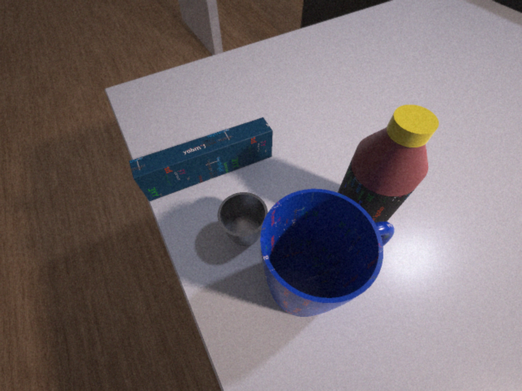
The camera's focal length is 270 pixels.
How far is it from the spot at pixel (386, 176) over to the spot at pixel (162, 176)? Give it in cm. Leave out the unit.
22.0

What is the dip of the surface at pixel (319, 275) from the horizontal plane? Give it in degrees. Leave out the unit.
0

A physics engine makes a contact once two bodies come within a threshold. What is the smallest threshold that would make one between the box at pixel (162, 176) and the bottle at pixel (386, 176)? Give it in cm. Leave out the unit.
9.8

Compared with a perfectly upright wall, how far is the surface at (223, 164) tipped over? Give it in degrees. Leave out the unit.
0

